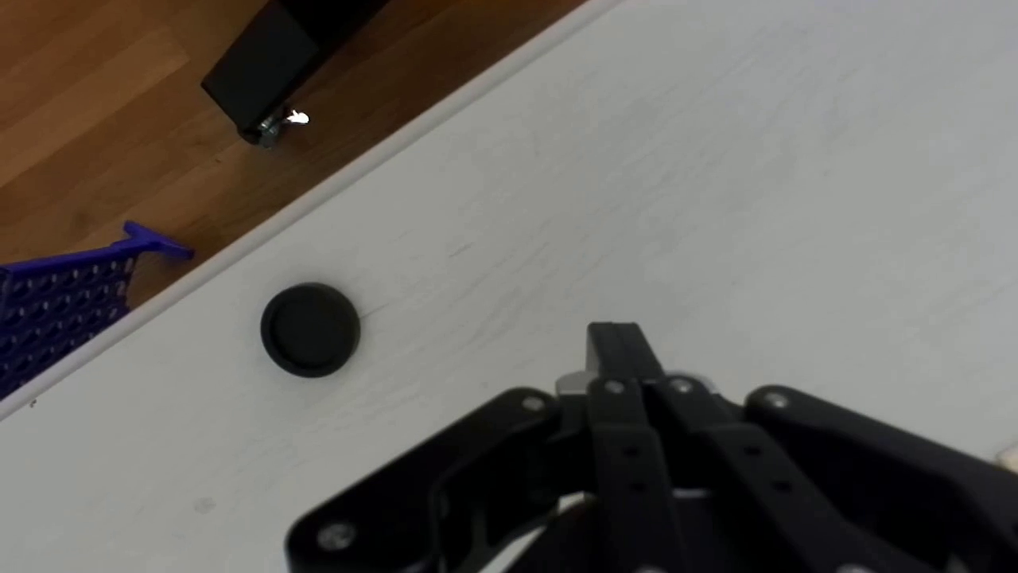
Question: the black round disc how wide
Answer: 3.2 cm.

